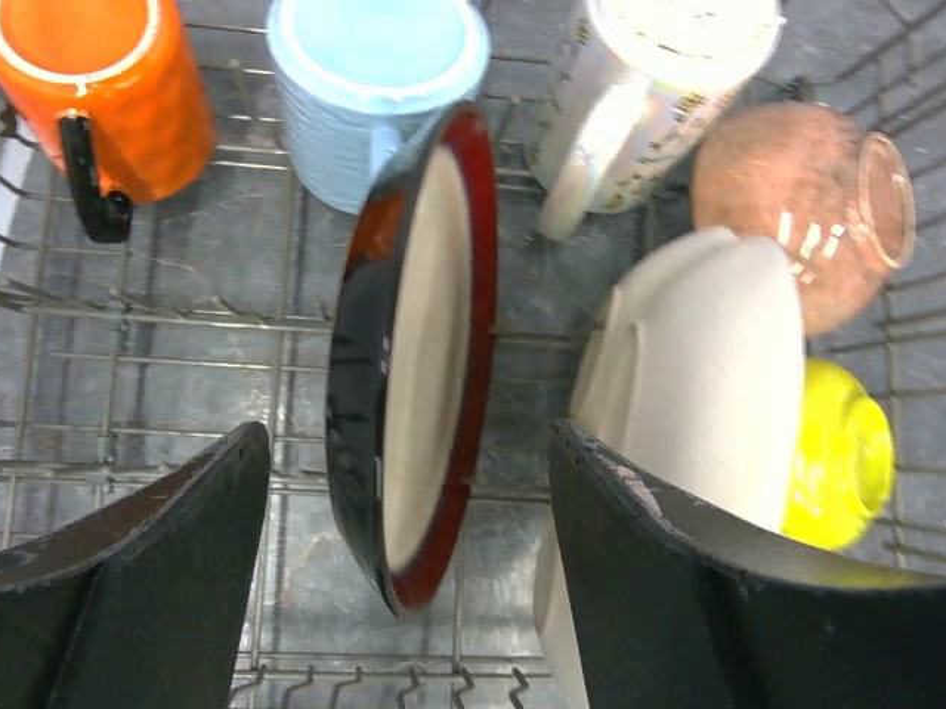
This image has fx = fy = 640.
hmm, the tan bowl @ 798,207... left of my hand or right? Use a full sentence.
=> Relative to the gripper, the tan bowl @ 798,207 is on the right.
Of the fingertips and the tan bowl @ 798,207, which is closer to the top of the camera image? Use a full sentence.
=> The tan bowl @ 798,207 is closer to the top edge than the fingertips.
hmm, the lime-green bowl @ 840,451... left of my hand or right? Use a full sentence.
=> Relative to the gripper, the lime-green bowl @ 840,451 is on the right.
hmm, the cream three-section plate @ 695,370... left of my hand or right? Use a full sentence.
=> Relative to the gripper, the cream three-section plate @ 695,370 is on the right.
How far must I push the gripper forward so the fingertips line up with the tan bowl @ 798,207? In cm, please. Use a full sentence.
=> To be level with the tan bowl @ 798,207, the gripper must still advance 15.3 cm.
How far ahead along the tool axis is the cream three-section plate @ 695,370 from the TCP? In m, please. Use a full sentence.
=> The approach-axis offset between the TCP and the cream three-section plate @ 695,370 is 0.032 m.
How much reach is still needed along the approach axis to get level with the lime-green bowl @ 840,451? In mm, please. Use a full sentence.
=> Along the tool axis, the lime-green bowl @ 840,451 sits beyond the tool tip by 71 mm.
